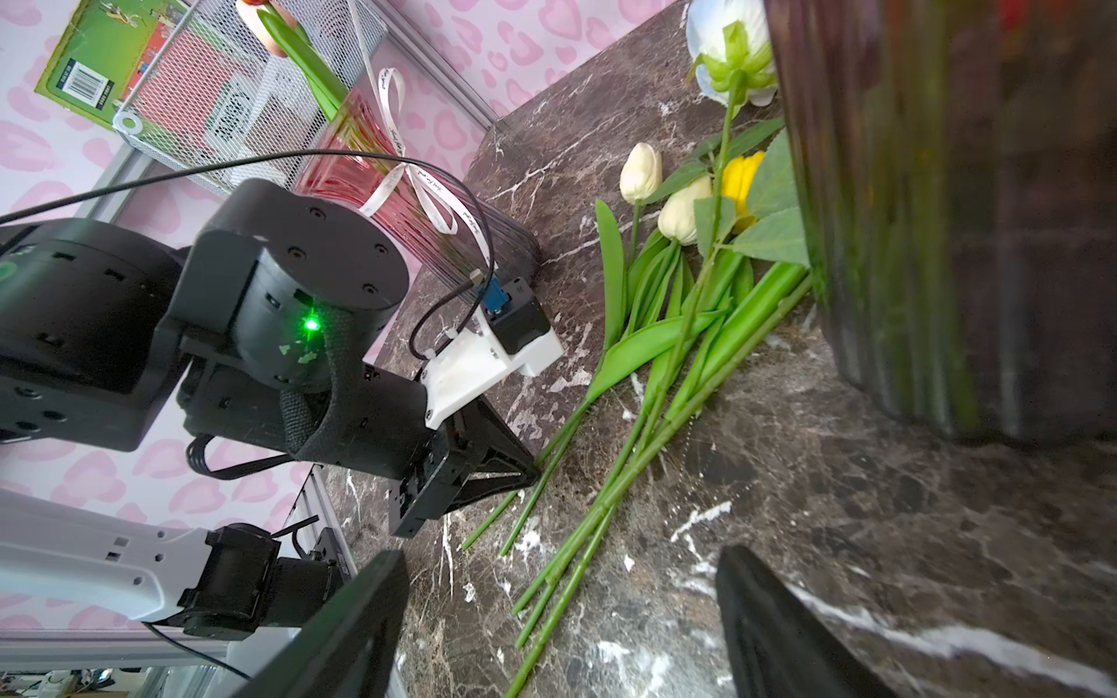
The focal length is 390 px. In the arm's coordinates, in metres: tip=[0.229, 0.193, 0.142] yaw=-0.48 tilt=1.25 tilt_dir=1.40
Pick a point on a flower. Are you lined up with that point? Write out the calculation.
Flower: pixel (641, 173)
Where the gripper would land if lowered straight down: (763, 623)
Error right in the image: about 0.009 m (as if seen from straight overhead; perspective puts the point's pixel left of the landing spot)
Error up in the image: about 0.289 m
Image right, in the arm's axes = (cos(yaw), sin(yaw)) = (cos(-0.48), sin(-0.48)) = (0.887, -0.462)
Image up, in the arm's axes = (-sin(yaw), cos(yaw)) = (0.462, 0.887)
Move = error right * image right + error up * image up = 0.009 * (0.887, -0.462) + 0.289 * (0.462, 0.887) = (0.142, 0.252) m
New position = tip + move = (0.229, 0.193) + (0.142, 0.252) = (0.371, 0.445) m
Length of the move = sqrt(0.142^2 + 0.252^2) = 0.289 m
Lined up (within 0.02 m)? 0.289 >= 0.02, so no
